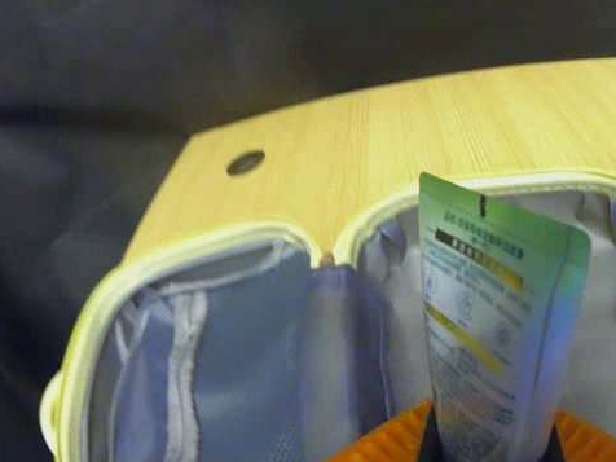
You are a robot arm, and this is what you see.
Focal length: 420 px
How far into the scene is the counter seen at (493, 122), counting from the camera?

45.1 centimetres

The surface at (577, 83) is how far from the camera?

45.7 centimetres

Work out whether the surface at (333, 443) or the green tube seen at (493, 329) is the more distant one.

The surface at (333, 443)

